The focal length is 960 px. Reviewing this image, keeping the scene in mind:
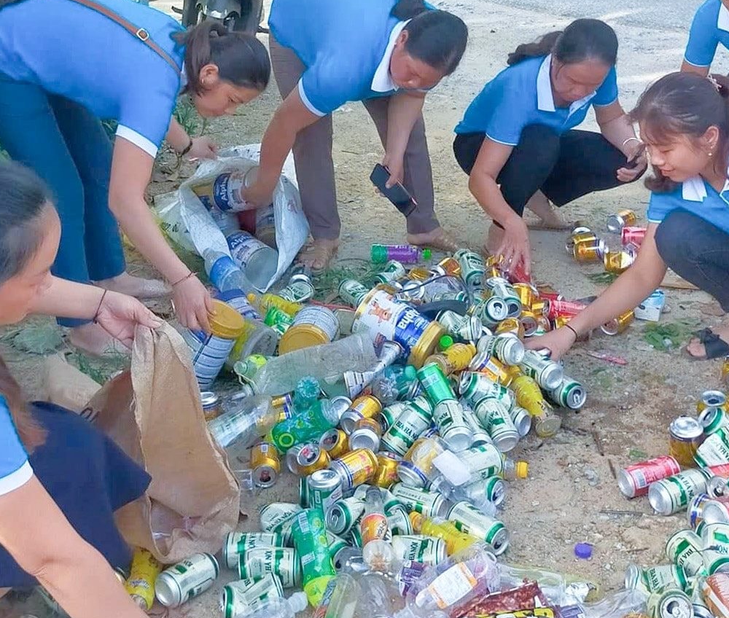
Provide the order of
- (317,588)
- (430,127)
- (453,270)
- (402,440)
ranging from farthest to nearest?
(430,127) > (453,270) > (402,440) > (317,588)

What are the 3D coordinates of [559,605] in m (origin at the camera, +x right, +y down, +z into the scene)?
(0.47, 0.71, 2.29)

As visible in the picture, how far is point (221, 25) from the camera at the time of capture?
3.16 meters

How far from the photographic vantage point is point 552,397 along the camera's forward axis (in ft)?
10.2

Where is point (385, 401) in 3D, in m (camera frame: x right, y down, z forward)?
(0.07, 0.29, 3.06)

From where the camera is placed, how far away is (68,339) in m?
3.63

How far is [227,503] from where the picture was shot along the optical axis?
2.58 meters

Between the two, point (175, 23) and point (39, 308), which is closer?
point (39, 308)

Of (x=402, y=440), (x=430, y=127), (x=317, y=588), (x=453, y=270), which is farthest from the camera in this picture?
(x=430, y=127)

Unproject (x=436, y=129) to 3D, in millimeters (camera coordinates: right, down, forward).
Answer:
(423, -1058, 5621)

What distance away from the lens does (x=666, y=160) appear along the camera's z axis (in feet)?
9.47

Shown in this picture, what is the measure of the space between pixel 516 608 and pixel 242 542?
733 mm

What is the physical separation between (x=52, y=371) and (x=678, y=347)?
7.16 feet

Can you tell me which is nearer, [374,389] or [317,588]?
[317,588]

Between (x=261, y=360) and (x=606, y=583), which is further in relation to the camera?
(x=261, y=360)

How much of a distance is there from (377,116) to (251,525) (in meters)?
2.09

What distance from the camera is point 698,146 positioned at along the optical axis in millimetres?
2851

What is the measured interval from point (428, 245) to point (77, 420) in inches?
92.0

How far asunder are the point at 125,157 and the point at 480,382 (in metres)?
1.28

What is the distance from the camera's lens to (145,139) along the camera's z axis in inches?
112

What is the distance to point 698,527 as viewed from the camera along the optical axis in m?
2.53

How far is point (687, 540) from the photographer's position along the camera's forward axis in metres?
2.42

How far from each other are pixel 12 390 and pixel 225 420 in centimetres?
132
